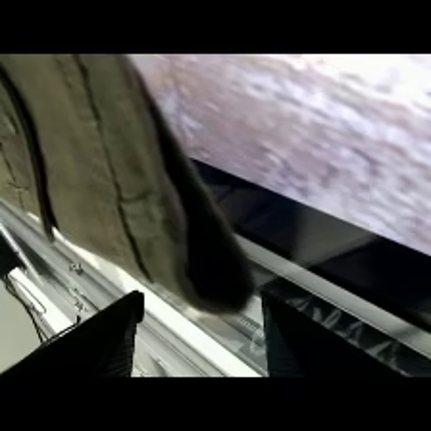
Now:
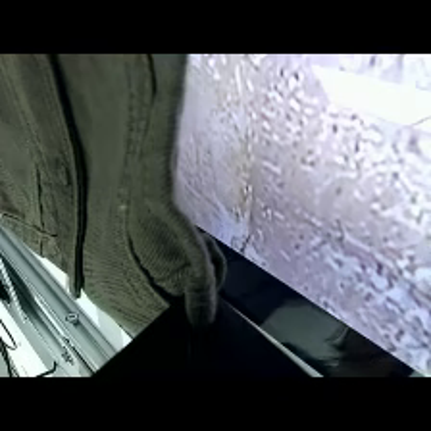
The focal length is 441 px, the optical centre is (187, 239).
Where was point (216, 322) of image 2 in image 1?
on the gripper
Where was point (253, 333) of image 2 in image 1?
on the gripper
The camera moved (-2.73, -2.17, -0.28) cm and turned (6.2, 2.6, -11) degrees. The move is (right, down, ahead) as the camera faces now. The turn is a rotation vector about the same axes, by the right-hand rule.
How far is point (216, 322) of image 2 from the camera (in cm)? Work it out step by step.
In image 1: it moves with the camera, so can't triangulate
Depth ≈ 13.3 cm
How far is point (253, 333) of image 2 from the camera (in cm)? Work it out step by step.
In image 1: it moves with the camera, so can't triangulate
Depth ≈ 12.7 cm
